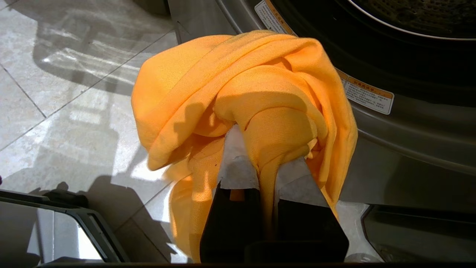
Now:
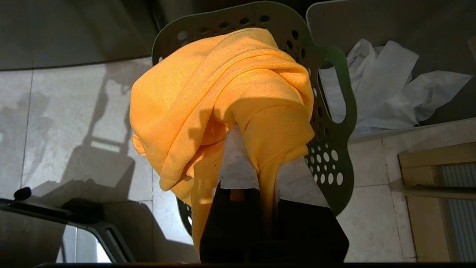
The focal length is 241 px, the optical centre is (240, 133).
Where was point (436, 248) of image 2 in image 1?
out of view
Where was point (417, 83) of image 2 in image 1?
out of view
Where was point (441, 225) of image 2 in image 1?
out of view
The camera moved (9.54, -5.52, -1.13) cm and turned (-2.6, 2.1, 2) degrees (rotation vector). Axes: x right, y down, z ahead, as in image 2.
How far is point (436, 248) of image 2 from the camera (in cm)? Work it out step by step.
Same point in image 1: out of view, so can't triangulate
Depth ≈ 59.8 cm
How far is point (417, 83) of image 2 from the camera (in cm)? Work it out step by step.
Same point in image 1: out of view, so can't triangulate
Depth ≈ 53.1 cm
